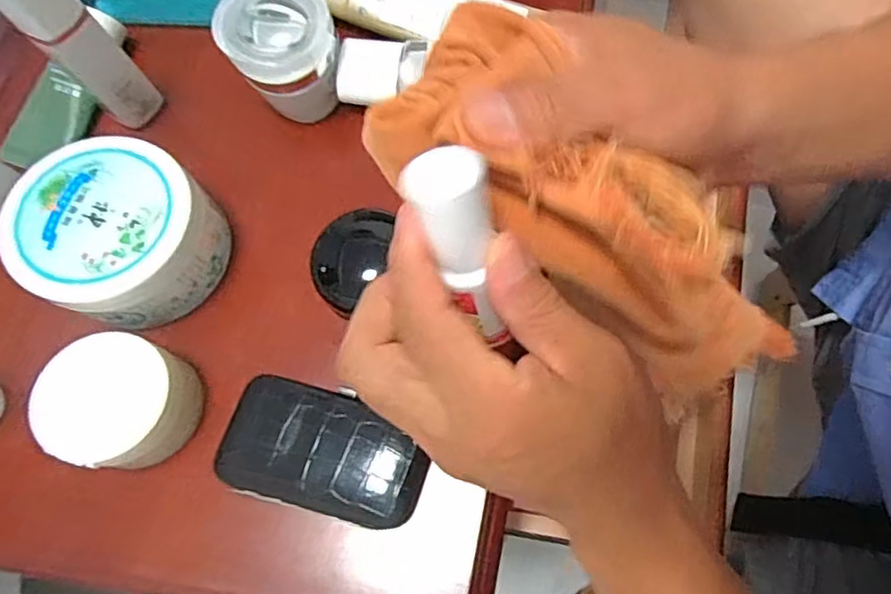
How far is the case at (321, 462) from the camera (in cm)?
35.0
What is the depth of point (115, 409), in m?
0.310
